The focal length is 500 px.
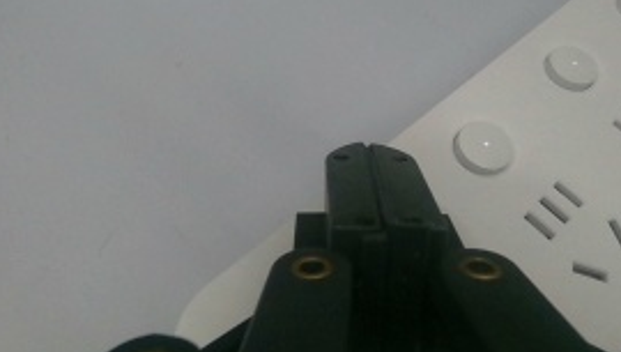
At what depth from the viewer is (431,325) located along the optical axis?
72mm

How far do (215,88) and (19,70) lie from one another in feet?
0.21

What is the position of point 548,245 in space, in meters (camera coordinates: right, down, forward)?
(0.055, 0.016, 0.115)

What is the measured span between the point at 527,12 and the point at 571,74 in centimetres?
7.4

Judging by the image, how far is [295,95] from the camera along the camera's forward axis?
170mm

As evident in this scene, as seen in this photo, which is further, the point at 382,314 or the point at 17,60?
the point at 17,60

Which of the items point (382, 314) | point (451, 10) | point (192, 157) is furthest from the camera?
point (451, 10)

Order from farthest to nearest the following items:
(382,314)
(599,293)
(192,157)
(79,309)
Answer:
(192,157) → (79,309) → (599,293) → (382,314)

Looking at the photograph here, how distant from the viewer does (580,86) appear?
139 mm

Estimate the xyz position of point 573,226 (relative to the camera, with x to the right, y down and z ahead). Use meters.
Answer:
(0.062, 0.012, 0.118)

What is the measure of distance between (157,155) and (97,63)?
0.145 feet

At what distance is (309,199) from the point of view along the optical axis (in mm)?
152

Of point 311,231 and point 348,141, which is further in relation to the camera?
point 348,141

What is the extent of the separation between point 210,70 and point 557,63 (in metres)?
0.11

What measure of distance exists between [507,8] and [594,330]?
0.14 meters

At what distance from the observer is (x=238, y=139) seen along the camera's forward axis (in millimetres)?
160

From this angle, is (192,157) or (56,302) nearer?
(56,302)

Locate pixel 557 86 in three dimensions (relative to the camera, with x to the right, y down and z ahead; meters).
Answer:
(0.070, -0.025, 0.140)

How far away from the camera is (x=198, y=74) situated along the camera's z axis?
0.562 feet

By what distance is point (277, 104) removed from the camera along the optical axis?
0.551 feet

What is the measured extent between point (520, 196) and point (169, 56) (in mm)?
123

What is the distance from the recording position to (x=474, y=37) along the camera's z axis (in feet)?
0.63

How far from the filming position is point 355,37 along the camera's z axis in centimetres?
18.6
